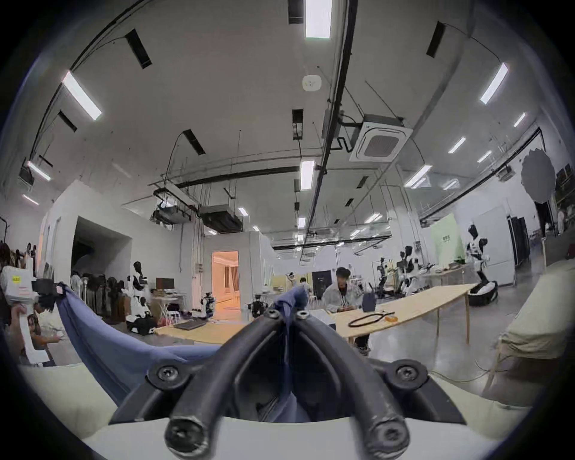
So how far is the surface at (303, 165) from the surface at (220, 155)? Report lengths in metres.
Around 3.423 m.
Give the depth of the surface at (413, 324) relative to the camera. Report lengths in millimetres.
Around 2270 mm.
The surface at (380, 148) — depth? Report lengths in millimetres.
Around 2655 mm.
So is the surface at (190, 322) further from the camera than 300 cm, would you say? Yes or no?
No.
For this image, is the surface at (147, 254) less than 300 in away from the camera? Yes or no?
Yes.
